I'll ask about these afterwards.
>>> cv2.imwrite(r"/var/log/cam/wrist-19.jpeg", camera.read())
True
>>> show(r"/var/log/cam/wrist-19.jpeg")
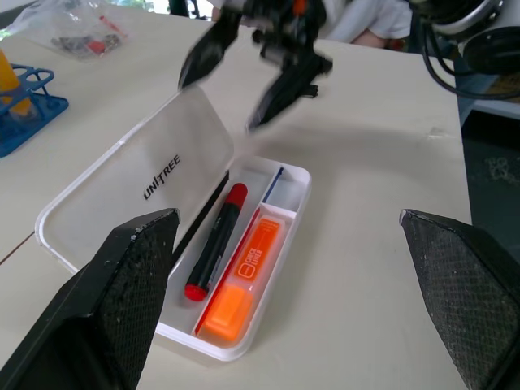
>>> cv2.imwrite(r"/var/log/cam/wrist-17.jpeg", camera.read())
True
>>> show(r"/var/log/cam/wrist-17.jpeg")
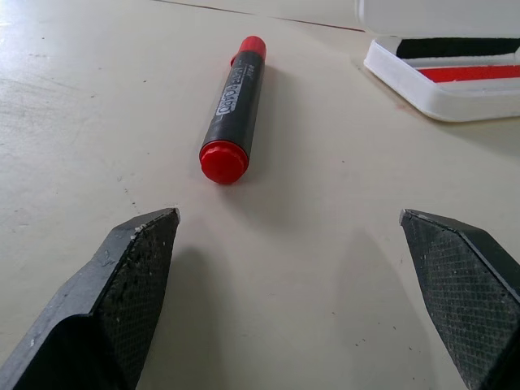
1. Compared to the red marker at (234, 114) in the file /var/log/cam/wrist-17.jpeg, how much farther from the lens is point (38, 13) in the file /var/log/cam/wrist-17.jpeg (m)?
That's about 0.090 m.
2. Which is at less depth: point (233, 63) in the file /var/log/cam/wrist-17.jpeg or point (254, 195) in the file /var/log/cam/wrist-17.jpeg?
That would be point (254, 195) in the file /var/log/cam/wrist-17.jpeg.
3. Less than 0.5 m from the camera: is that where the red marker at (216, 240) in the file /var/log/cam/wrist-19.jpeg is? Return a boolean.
true
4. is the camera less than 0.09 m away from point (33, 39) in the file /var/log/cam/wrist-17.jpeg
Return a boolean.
false
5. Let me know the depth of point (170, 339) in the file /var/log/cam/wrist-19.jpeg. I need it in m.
0.233 m, roughly.
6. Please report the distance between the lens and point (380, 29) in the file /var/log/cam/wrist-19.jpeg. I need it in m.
0.860 m from the camera.
